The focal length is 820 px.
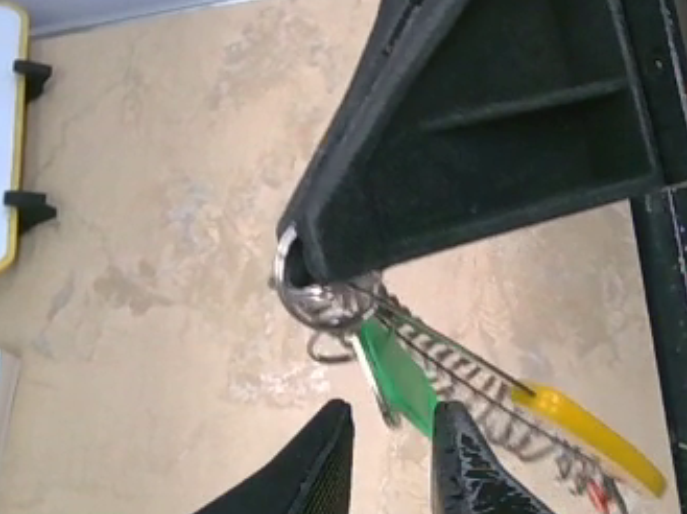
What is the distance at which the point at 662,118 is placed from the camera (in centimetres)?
16.9

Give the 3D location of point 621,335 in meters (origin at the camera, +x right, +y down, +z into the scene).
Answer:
(0.183, 0.052, 0.519)

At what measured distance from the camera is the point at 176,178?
693 mm

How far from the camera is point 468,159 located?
0.528ft

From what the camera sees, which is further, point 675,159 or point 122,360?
point 122,360

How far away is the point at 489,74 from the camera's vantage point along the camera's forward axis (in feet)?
0.55

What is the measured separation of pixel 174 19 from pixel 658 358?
0.54m

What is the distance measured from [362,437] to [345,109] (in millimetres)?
404

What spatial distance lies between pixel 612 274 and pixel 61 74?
0.54 meters

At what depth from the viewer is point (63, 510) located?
57.9 cm

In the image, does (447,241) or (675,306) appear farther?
(675,306)

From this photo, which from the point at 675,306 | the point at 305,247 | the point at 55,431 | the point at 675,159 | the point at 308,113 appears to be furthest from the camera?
the point at 308,113

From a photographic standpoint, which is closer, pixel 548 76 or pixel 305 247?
pixel 305 247

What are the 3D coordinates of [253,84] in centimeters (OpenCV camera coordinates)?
(-7.5, -14.8, 71.8)

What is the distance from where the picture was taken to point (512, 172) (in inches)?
6.56

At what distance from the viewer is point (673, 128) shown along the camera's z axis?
168mm

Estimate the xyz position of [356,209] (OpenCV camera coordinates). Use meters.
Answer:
(0.003, -0.008, 0.147)

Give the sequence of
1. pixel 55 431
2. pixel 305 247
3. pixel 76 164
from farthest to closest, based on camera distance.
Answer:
1. pixel 76 164
2. pixel 55 431
3. pixel 305 247

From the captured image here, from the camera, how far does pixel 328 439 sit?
0.416ft

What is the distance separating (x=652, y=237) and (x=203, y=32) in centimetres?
44.9

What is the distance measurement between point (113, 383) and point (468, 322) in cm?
26.5

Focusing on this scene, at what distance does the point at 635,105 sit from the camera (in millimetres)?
169

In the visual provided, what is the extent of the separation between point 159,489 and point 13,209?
0.878 feet
